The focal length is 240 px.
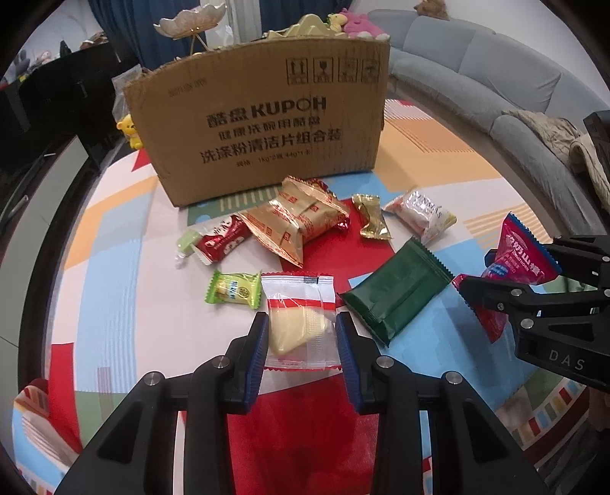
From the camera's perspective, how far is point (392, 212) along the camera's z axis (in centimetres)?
21.2

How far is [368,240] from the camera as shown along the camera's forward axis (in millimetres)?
201

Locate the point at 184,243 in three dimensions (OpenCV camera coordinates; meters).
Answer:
(-0.109, -0.014, 0.198)

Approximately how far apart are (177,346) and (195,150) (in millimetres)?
169

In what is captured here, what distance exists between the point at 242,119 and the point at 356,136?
110mm

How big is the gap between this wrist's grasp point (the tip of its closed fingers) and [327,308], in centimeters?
1.8

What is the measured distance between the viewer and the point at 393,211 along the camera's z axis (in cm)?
21.0

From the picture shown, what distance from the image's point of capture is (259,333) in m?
0.095

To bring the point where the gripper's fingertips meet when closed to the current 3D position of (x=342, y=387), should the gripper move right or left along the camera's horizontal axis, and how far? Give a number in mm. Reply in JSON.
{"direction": "right", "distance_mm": 27}

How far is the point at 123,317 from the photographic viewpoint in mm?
169

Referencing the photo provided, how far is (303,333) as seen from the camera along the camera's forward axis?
0.366ft

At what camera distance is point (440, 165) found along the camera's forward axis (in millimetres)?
267

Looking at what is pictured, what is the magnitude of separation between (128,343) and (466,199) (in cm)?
39.3

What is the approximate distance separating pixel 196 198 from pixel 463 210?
29.9 centimetres

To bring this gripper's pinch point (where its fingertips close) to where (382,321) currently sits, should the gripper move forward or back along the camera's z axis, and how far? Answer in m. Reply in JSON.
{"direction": "forward", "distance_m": 0.022}

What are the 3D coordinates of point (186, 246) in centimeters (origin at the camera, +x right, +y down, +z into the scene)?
(-10.6, -1.1, 19.6)

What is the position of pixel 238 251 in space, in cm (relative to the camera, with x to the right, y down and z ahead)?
(-5.7, -0.7, 20.2)

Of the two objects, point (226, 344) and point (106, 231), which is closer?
point (226, 344)

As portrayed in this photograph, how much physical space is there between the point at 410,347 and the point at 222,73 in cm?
24.9

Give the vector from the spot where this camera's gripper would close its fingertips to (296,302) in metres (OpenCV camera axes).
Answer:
(-0.003, -0.012, -0.008)

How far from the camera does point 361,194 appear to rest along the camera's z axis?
0.769 ft

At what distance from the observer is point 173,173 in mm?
192

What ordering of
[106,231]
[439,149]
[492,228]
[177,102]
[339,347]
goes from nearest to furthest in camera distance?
[339,347]
[177,102]
[492,228]
[106,231]
[439,149]

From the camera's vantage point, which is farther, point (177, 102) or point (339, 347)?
point (177, 102)

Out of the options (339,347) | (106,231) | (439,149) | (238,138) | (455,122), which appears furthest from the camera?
(455,122)

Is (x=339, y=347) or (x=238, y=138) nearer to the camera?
(x=339, y=347)

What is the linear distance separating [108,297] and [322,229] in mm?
228
